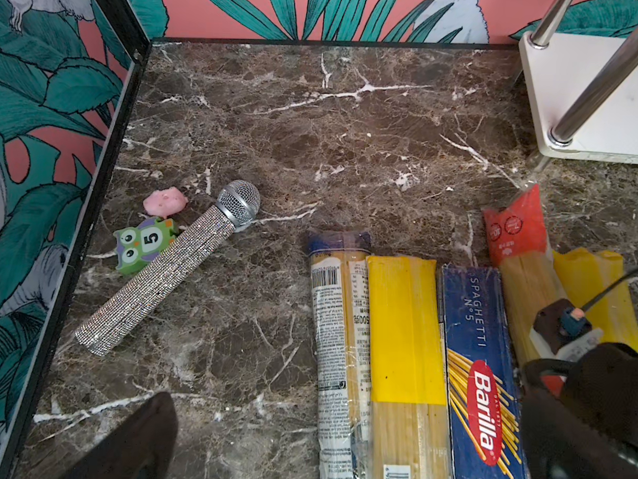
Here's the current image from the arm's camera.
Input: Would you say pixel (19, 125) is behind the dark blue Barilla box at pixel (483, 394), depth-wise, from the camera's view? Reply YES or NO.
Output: YES
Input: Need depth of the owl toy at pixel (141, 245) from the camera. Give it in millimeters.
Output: 436 mm from the camera.
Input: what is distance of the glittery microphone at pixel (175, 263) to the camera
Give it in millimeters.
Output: It's roughly 404 mm from the lens.
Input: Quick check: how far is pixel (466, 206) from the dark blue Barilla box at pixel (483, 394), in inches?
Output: My estimate is 8.5 in.
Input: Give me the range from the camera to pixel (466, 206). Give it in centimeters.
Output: Approximately 45.3 cm.
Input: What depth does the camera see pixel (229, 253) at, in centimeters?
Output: Its depth is about 44.7 cm.
